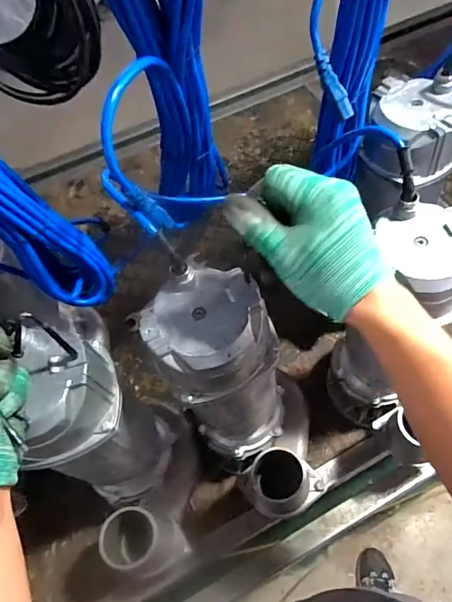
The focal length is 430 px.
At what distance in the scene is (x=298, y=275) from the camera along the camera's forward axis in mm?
319

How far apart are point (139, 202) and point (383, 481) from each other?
1.900 feet

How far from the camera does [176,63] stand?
41.4cm

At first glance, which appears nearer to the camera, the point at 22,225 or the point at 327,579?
the point at 22,225

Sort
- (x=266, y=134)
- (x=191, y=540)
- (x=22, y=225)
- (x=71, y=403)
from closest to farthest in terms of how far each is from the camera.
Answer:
(x=71, y=403)
(x=22, y=225)
(x=191, y=540)
(x=266, y=134)

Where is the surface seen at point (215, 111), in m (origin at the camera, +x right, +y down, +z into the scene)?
(-0.017, -0.505, 1.253)

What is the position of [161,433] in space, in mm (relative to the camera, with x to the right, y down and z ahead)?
(-94, 208, 644)

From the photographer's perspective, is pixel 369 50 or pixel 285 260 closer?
pixel 285 260

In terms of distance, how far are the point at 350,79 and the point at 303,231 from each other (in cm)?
28.9

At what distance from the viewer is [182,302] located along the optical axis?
0.431m

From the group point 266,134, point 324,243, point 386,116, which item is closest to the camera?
point 324,243

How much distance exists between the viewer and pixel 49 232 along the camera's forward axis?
46.2cm

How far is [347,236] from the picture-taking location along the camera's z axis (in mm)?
306

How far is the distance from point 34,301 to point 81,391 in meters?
0.351

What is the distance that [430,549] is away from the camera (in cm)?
118.7

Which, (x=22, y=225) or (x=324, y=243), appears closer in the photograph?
(x=324, y=243)

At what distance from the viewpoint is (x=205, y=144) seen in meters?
0.516

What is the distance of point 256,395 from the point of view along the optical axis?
50.1cm

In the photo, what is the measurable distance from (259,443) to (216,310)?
0.297 m

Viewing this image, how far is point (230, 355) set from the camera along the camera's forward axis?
1.295 ft

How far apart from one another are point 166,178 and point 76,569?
24.19 inches

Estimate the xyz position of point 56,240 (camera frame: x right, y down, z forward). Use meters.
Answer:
(-0.169, -0.056, 0.469)

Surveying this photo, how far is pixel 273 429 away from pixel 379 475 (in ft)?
0.697
